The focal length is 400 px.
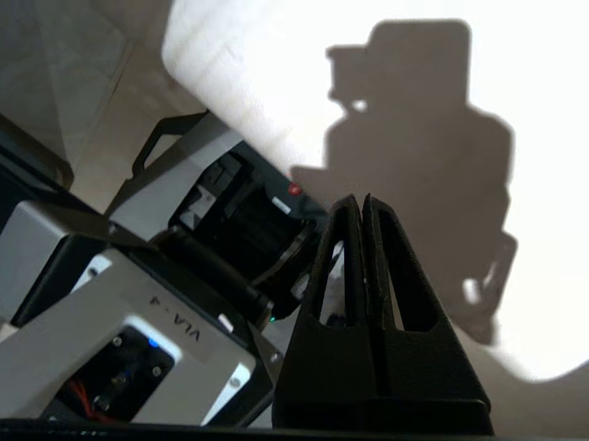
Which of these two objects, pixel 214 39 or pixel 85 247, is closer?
pixel 214 39

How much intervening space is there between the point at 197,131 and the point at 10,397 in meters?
0.572

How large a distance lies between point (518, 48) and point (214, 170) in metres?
0.709

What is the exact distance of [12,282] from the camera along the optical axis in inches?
16.39

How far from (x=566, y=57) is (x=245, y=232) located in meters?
0.764

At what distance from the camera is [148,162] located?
2.846 ft

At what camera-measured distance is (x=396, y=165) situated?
0.207 metres

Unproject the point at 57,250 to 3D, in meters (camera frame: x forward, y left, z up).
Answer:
(0.400, 0.229, -0.029)

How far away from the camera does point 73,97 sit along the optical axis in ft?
3.729

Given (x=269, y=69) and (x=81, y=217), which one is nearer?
(x=269, y=69)

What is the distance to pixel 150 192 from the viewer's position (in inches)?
33.53

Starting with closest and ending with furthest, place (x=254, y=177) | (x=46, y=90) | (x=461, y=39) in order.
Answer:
(x=461, y=39) → (x=254, y=177) → (x=46, y=90)

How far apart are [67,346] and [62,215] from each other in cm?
15.1

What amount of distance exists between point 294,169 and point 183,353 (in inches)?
8.75

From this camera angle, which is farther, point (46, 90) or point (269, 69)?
point (46, 90)

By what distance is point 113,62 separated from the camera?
1064mm

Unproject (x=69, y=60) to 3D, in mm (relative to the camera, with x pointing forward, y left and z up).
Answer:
(1105, 604, 432)

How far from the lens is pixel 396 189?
0.687ft

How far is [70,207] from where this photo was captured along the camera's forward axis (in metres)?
0.422

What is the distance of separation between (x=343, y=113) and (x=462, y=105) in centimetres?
6.0

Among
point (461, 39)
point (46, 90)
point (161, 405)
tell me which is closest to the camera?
point (461, 39)

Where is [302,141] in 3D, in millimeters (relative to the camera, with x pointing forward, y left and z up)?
(219, -5, 44)

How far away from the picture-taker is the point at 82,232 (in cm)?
40.0
